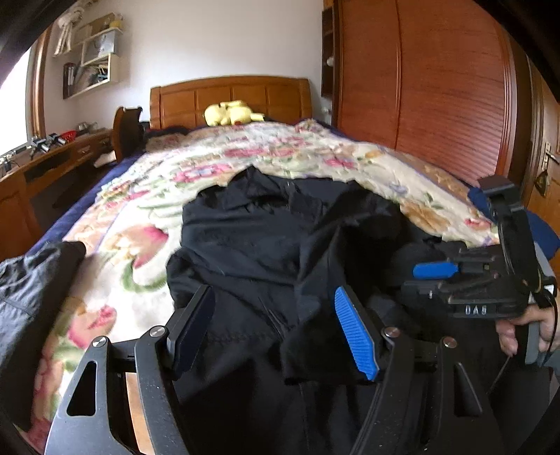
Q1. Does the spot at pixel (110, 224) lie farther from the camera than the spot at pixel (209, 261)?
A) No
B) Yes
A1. B

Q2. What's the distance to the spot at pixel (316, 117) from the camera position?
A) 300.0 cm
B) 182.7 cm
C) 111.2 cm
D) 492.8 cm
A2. B

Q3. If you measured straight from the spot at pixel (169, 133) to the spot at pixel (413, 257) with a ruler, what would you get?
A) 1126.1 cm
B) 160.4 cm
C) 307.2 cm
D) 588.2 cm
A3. B

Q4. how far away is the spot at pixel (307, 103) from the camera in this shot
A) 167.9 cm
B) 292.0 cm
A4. A

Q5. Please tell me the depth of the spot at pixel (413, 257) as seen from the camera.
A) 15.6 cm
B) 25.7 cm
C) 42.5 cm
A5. B

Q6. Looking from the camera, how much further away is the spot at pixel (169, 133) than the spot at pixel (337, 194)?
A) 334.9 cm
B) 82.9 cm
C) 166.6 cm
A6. B

